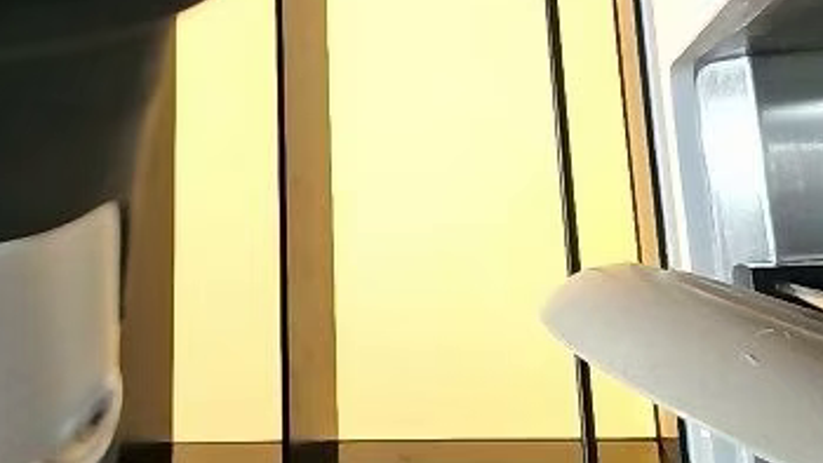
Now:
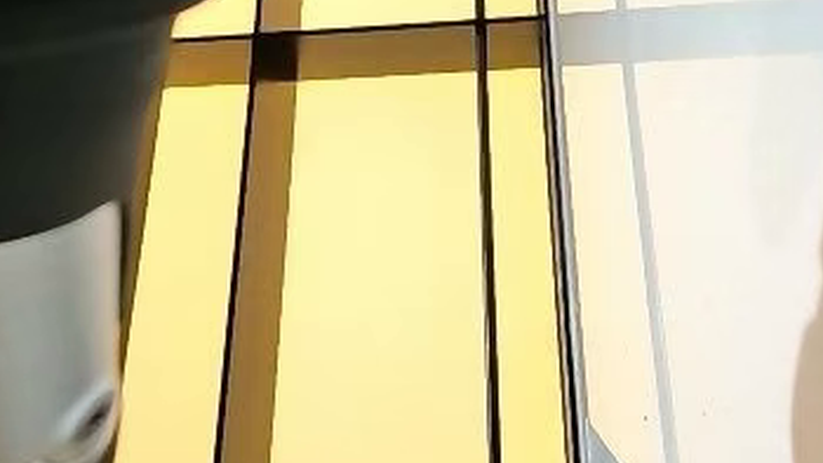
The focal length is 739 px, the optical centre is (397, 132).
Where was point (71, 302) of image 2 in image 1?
on the gripper
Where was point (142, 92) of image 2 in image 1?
on the gripper
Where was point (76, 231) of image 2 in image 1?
on the gripper
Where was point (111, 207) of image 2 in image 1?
on the gripper
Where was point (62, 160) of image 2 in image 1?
on the gripper
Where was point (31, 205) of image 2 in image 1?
on the gripper
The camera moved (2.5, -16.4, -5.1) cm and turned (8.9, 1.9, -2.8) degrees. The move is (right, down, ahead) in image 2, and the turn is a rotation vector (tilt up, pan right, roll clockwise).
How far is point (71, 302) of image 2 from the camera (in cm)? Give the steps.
Same point in image 1: it moves with the camera, so can't triangulate
Depth by eye ≈ 6.7 cm
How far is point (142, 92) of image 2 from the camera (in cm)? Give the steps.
Same point in image 1: it moves with the camera, so can't triangulate
Depth by eye ≈ 6.4 cm
